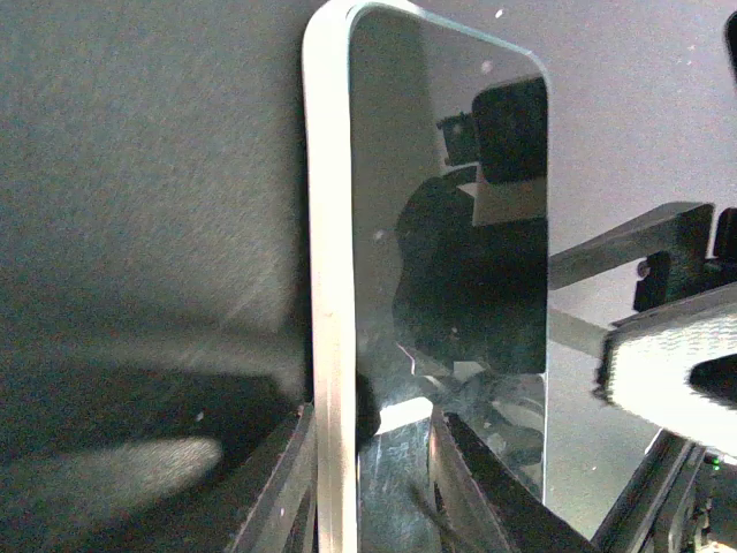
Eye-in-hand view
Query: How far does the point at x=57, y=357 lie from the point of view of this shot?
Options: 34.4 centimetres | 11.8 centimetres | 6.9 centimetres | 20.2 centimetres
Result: 6.9 centimetres
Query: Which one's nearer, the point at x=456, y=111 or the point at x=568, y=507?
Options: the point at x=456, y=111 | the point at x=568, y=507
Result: the point at x=456, y=111
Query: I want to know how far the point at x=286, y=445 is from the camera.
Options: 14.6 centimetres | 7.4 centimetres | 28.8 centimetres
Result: 7.4 centimetres
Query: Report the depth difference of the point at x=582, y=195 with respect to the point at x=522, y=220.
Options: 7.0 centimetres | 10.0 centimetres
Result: 7.0 centimetres
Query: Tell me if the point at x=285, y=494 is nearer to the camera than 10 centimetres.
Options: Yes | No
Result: Yes
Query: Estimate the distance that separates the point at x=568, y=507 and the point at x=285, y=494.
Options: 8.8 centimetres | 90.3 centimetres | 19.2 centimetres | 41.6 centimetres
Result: 19.2 centimetres
